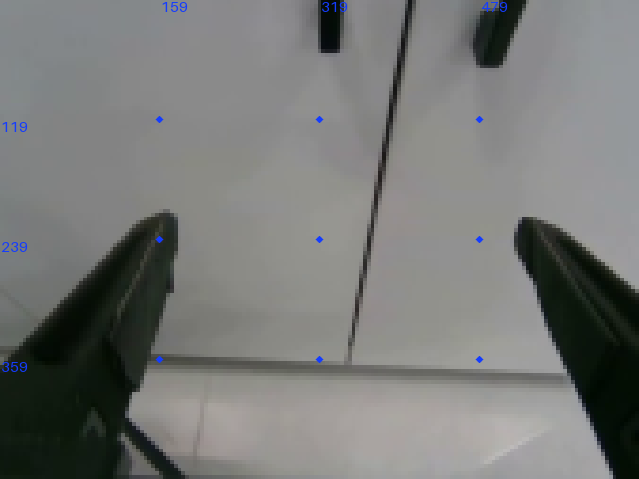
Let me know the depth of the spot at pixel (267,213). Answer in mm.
~303 mm
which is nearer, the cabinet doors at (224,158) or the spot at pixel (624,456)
the spot at pixel (624,456)
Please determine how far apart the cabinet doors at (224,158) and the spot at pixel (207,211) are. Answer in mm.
~53 mm
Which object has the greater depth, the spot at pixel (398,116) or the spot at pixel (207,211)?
the spot at pixel (207,211)
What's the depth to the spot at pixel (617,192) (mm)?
~264 mm
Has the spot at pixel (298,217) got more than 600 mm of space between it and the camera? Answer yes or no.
no
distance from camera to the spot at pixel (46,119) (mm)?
~257 mm
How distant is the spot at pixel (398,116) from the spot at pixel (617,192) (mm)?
~143 mm
